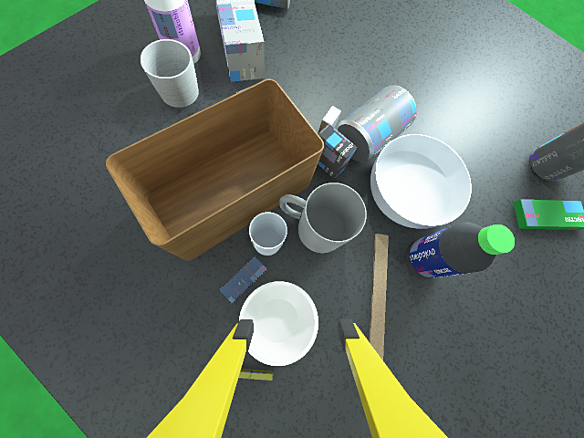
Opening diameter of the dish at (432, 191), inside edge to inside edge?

0.145 metres

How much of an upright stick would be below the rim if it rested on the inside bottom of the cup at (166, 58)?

0.065 metres

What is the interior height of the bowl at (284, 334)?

0.030 metres

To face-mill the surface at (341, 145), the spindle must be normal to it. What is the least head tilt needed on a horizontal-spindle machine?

89°

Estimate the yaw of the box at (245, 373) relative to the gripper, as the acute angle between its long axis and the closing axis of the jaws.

5°

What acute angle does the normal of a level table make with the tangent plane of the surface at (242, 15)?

90°

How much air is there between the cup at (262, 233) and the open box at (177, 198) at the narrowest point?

0.014 metres

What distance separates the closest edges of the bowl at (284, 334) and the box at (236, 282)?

0.018 metres

